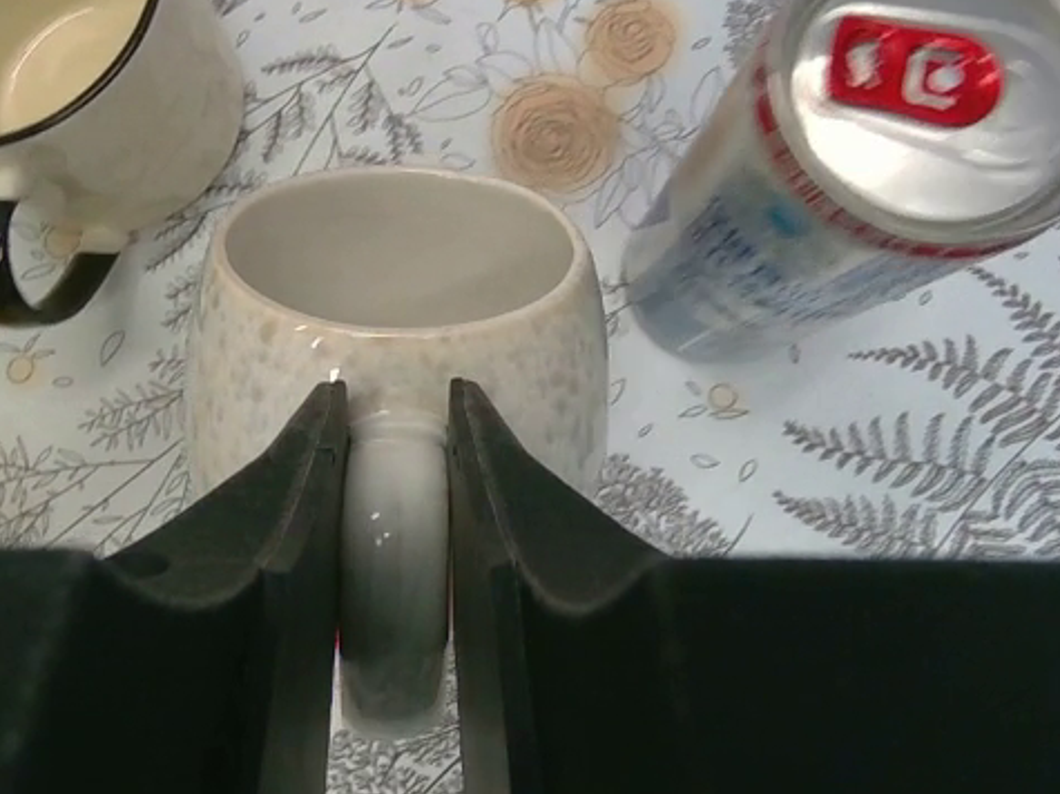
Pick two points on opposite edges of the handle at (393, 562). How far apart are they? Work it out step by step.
Physical size: about 4.6 cm
Opposite edges: (393, 409), (393, 734)
Apparent size = 734 - 409 = 325 px
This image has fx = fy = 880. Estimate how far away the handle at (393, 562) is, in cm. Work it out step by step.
Depth = focal length * physical size / apparent size = 880 * 4.6 / 325 = 12.5 cm
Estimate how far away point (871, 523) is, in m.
0.24
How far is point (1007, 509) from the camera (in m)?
0.24
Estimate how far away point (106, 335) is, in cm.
26.8
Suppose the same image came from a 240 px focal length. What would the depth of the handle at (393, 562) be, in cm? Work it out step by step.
Depth = focal length * physical size / apparent size = 240 * 4.6 / 325 = 3.4 cm
